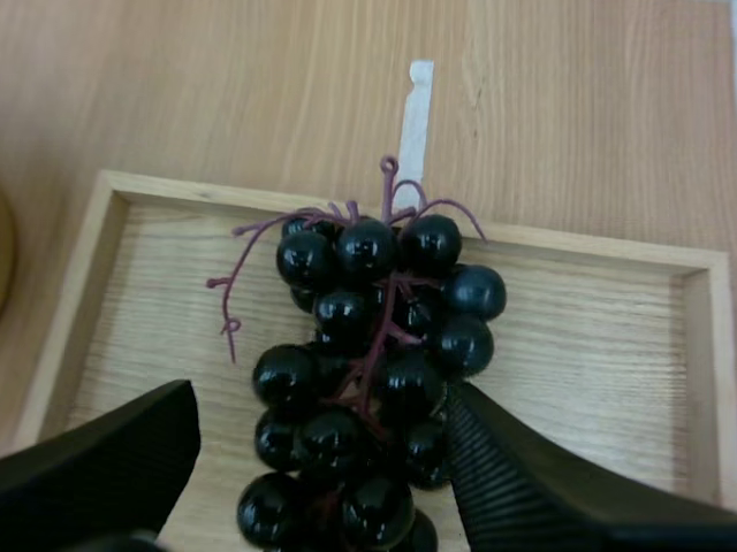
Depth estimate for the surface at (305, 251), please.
about 14.7 cm
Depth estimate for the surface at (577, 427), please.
about 17.4 cm
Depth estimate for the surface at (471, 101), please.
about 21.7 cm
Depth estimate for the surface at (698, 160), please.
about 20.7 cm
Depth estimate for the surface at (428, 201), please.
about 20.5 cm
